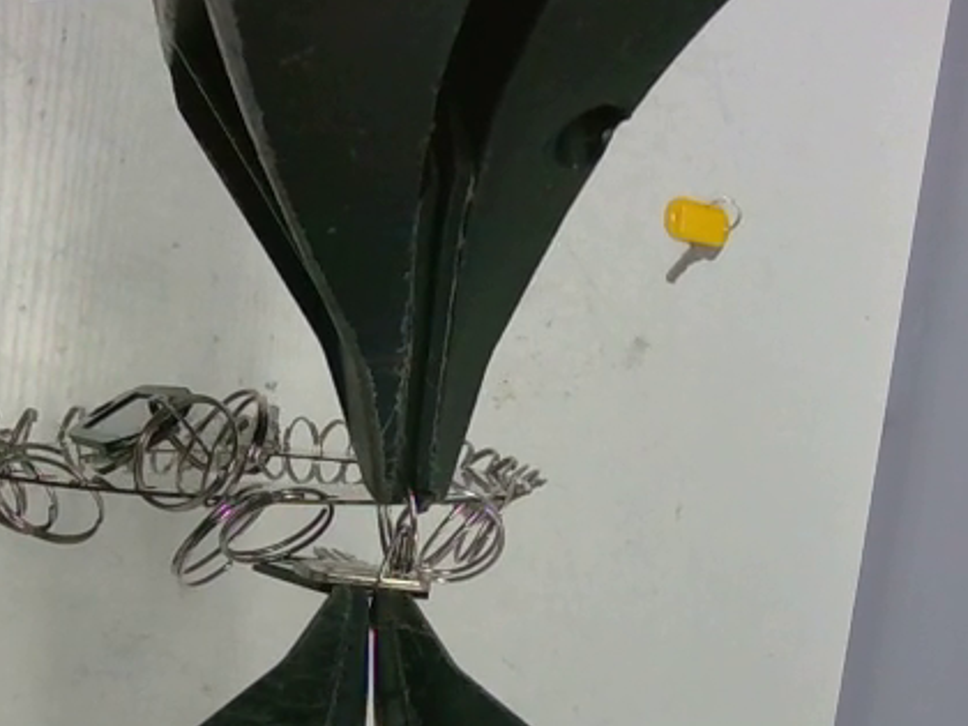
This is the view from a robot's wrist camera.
The TCP must translate sideways to align with the yellow key, by 17.9 cm right.
To be level with the yellow key, the gripper must still advance 36.9 cm.
